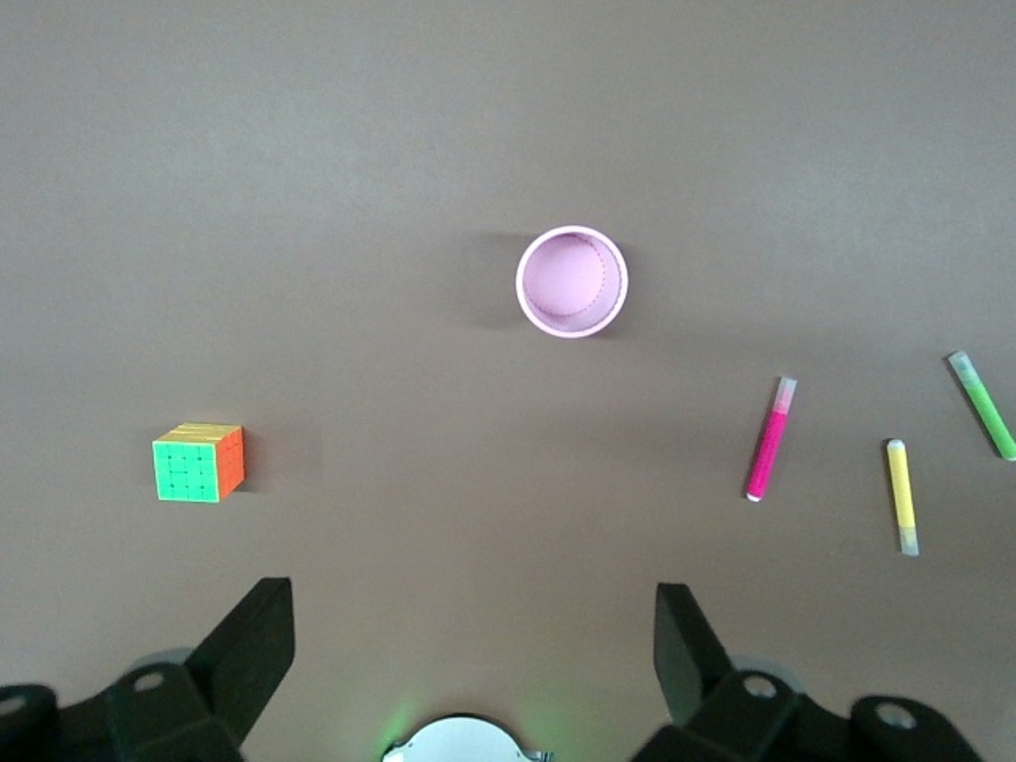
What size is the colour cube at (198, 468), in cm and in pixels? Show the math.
Real size ≈ 7.6 cm
Endpoints: (198, 424), (198, 500)
Size in pixels = 500 − 424 = 76 px
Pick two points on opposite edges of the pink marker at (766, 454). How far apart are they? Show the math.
Real size ≈ 13.0 cm
Endpoints: (752, 500), (790, 379)
Size in pixels = √((790 − 752)² + (500 − 379)²) = 127 px
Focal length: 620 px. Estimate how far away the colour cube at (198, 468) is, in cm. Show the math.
Depth = focal length × real size / size in pixels = 620 × 7.6 / 76 = 62.0 cm
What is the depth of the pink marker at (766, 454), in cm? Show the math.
Depth = focal length × real size / size in pixels = 620 × 13.0 / 127 = 63.5 cm
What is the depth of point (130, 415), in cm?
62.6
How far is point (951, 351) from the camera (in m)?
0.607
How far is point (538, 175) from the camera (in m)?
0.570
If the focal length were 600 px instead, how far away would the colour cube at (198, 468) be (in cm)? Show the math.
Depth = focal length × real size / size in pixels = 600 × 7.6 / 76 = 60.0 cm
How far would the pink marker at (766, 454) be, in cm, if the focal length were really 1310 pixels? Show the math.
Depth = focal length × real size / size in pixels = 1310 × 13.0 / 127 = 134.1 cm
